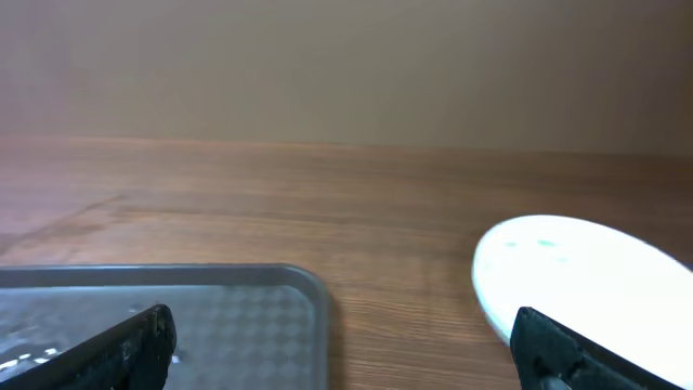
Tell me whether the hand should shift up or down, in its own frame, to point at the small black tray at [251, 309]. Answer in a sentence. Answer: For pointing at the small black tray at [251, 309], the required vertical shift in gripper coordinates is down.
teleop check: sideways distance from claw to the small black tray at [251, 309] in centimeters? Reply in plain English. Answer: For the small black tray at [251, 309]: 7.8 cm to the left.
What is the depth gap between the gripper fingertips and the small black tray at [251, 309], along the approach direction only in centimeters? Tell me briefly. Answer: 15.7 cm forward.
